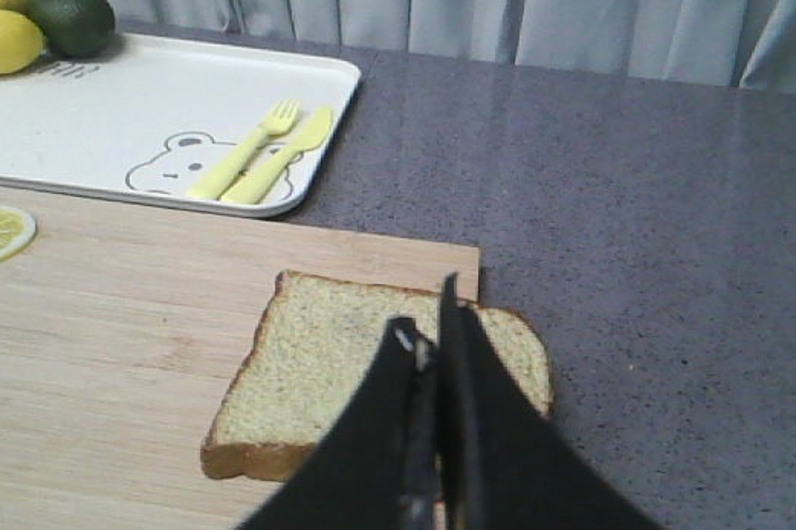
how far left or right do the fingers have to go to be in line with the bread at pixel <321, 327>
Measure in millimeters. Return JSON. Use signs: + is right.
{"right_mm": -53}

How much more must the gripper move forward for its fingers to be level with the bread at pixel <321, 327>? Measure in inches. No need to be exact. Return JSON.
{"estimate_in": 9}

